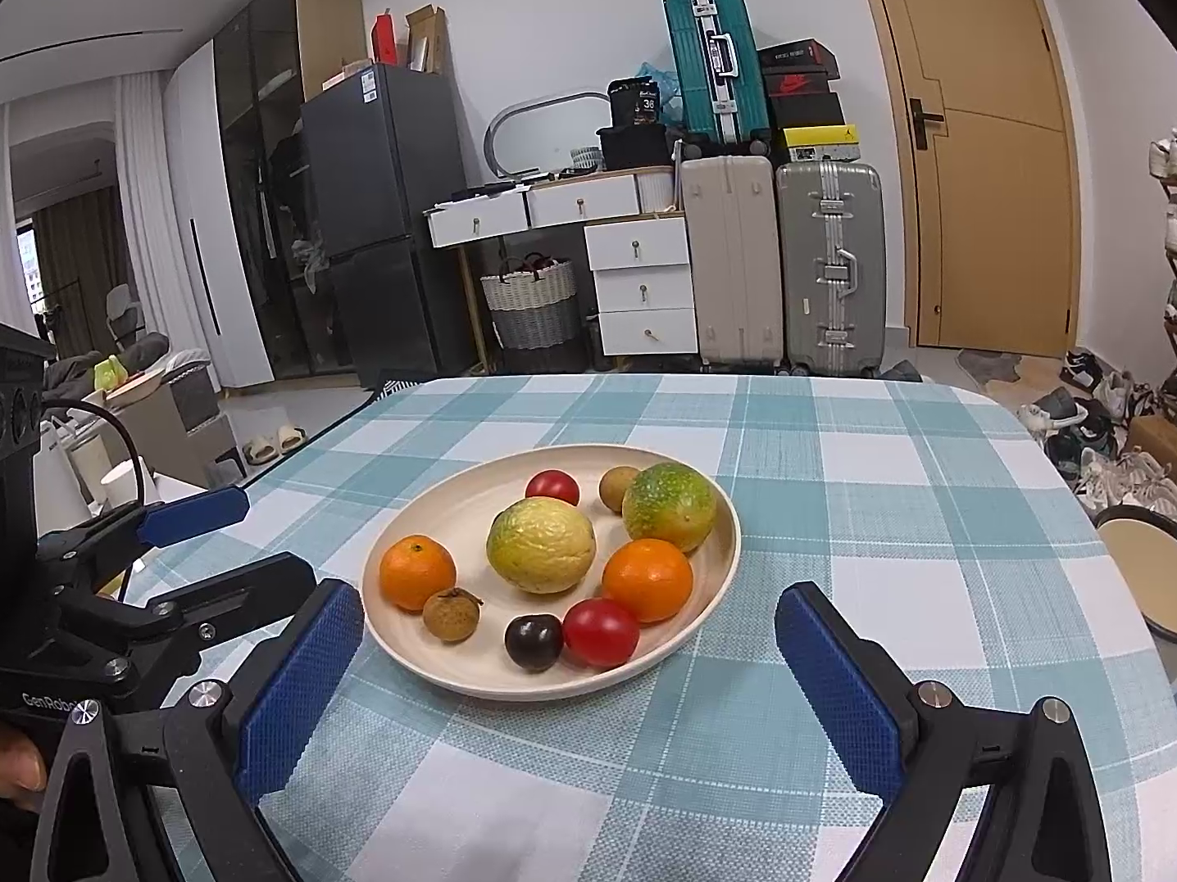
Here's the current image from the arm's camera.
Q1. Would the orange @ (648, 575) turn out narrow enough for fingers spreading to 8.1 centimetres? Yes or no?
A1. yes

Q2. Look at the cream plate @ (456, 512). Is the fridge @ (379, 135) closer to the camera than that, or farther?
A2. farther

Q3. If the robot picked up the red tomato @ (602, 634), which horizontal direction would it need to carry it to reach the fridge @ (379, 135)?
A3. left

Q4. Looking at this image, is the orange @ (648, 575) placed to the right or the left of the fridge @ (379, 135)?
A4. right

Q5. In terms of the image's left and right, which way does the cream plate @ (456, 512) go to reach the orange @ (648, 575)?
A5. right

